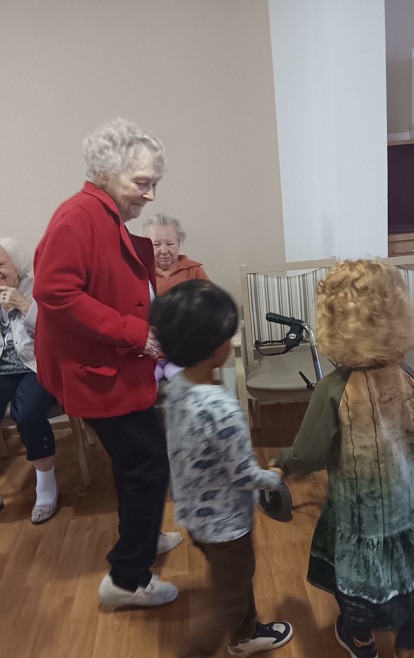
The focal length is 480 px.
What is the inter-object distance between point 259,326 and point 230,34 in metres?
1.58

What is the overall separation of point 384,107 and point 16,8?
1926 millimetres

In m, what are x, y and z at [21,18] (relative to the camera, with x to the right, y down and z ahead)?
(-0.96, -1.60, 2.48)

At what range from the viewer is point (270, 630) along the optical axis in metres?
1.37

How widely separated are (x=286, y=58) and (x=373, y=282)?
6.91ft

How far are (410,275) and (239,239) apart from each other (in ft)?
3.23

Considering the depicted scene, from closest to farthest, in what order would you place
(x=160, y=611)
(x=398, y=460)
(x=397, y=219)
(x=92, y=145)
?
(x=398, y=460) → (x=92, y=145) → (x=160, y=611) → (x=397, y=219)

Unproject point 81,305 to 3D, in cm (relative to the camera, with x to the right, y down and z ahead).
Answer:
(-32, -6, 121)

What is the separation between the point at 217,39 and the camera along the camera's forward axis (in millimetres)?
2568

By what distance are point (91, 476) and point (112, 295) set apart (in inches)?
56.7

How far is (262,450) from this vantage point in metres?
2.45

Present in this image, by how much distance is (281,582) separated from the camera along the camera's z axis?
5.27 feet

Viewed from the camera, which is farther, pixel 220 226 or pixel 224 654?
pixel 220 226

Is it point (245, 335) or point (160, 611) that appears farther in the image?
point (245, 335)

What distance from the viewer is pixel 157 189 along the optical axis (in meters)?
2.67

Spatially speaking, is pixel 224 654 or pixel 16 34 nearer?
pixel 224 654

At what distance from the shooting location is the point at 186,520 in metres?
1.09

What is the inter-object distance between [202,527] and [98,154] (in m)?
0.98

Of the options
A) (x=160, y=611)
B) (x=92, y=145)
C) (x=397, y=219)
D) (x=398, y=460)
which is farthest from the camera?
(x=397, y=219)

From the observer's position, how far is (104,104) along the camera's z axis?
2604mm

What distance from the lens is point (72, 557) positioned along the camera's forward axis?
186 cm

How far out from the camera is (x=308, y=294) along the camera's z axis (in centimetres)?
257

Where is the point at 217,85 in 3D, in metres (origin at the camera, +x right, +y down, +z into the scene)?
(0.06, -1.33, 2.62)
